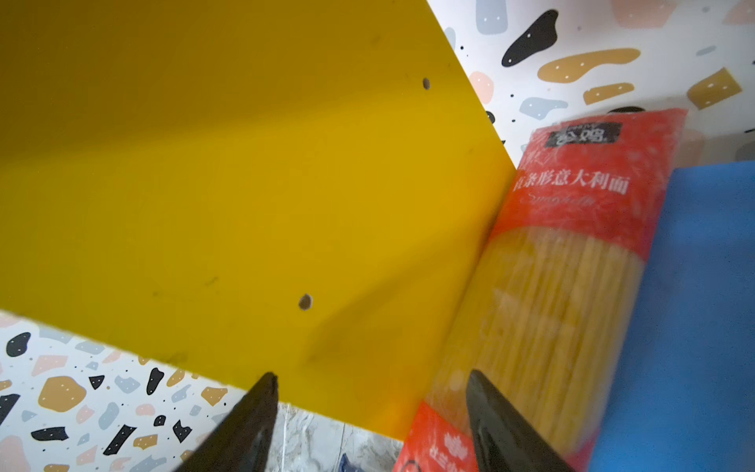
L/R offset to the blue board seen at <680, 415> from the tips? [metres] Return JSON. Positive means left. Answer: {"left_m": -0.128}
